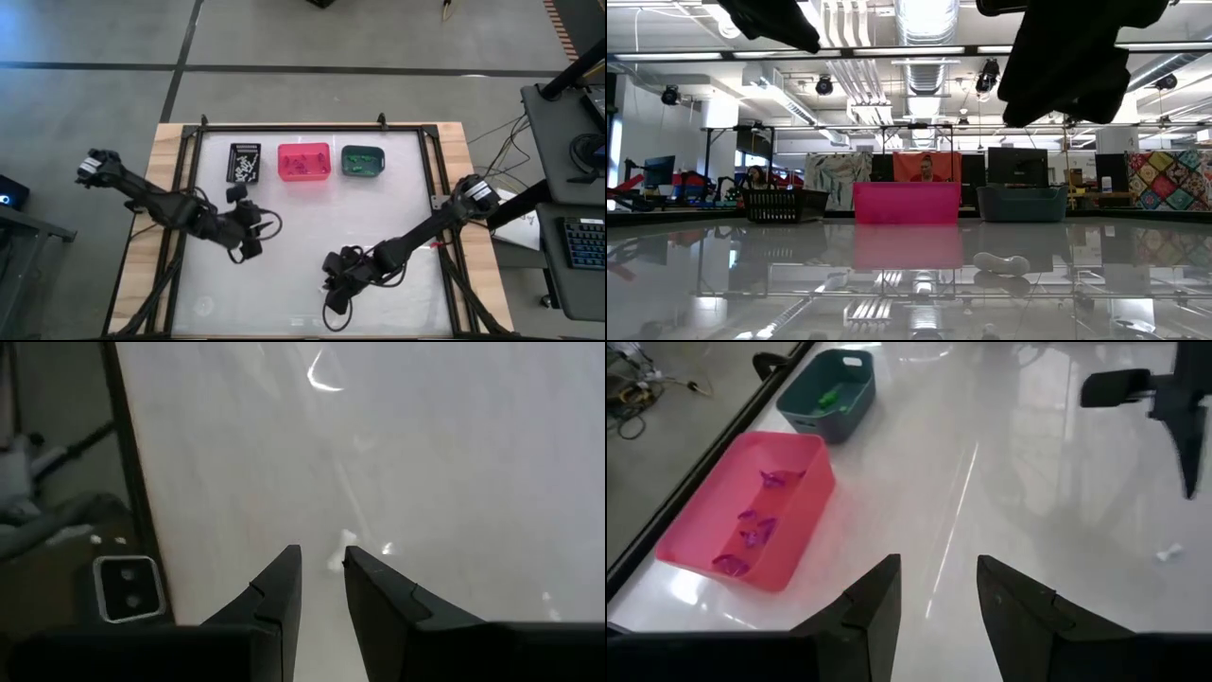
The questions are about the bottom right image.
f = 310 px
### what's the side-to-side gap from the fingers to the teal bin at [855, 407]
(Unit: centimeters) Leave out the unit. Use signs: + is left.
9.3

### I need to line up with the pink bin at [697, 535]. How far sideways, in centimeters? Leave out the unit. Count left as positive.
25.4

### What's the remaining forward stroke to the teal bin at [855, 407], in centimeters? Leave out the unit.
36.6

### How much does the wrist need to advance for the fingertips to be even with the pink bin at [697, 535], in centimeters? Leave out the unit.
21.7

